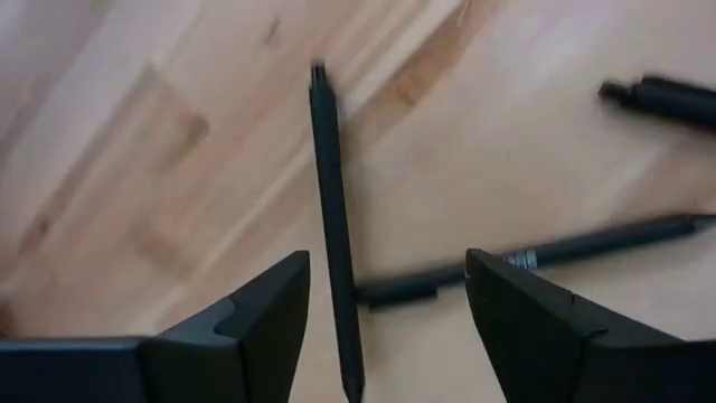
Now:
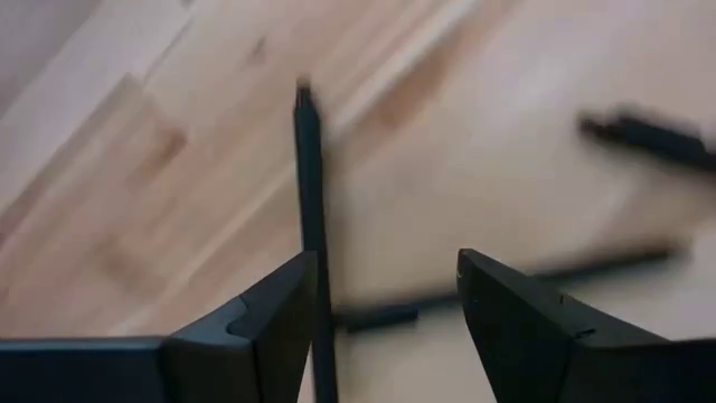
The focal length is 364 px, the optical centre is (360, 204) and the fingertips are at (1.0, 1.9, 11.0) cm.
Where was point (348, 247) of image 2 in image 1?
[369, 223]
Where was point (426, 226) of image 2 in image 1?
[444, 203]
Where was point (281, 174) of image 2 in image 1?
[301, 153]
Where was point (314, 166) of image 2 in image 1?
[333, 144]
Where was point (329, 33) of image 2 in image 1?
[340, 11]
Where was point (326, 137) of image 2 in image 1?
[342, 117]
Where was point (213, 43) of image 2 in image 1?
[227, 27]
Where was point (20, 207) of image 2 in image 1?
[60, 199]
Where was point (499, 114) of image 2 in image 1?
[515, 88]
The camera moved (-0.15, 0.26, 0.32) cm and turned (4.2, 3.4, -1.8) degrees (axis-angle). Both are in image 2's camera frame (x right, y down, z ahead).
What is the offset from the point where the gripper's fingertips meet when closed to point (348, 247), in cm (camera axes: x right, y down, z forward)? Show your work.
Same point in image 1: (369, 223)
Lens distortion: small
With the camera's turn undone = (369, 223) rotated by (-4.2, -3.4, 1.8) degrees = (346, 250)
Disparity in y = 250 − 247 = 3 px, too small to triangulate
Depth by eye ≈ 15.6 cm
Right of the camera = (x − centre x) × depth / focal length = (348 − 360) × 15.6 / 364 = -0.5 cm
Down from the camera = (y − centre y) × depth / focal length = (247 − 204) × 15.6 / 364 = 1.8 cm
Offset = (right, down, depth) − fingertips = (-0.5, 1.8, 15.6) − (1.0, 1.9, 11.0) = (-1.5, -0.1, 4.6) cm
Is that point where the fingertips would close? no
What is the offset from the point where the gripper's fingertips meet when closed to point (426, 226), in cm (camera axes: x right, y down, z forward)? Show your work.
Same point in image 1: (444, 203)
Lens distortion: small
With the camera's turn undone = (444, 203) rotated by (-4.2, -3.4, 1.8) degrees = (421, 232)
Disparity in y = 232 − 226 = 6 px, too small to triangulate
Depth by eye ≈ 15.1 cm
Right of the camera = (x − centre x) × depth / focal length = (426 − 360) × 15.1 / 364 = 2.7 cm
Down from the camera = (y − centre y) × depth / focal length = (226 − 204) × 15.1 / 364 = 0.9 cm
Offset = (right, down, depth) − fingertips = (2.7, 0.9, 15.1) − (1.0, 1.9, 11.0) = (1.7, -1.0, 4.1) cm
Is that point where the fingertips would close? no
